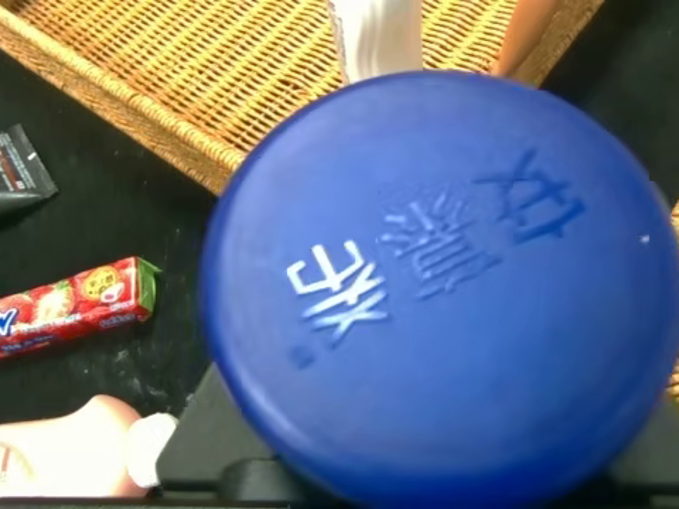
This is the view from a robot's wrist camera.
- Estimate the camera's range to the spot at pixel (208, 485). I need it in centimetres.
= 6.6
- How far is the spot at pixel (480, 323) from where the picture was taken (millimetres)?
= 52
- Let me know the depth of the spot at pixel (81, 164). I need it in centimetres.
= 30.4
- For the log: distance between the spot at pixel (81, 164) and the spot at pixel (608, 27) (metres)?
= 0.342
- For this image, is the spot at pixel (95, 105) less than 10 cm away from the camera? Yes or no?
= no
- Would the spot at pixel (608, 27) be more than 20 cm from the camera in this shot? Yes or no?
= yes
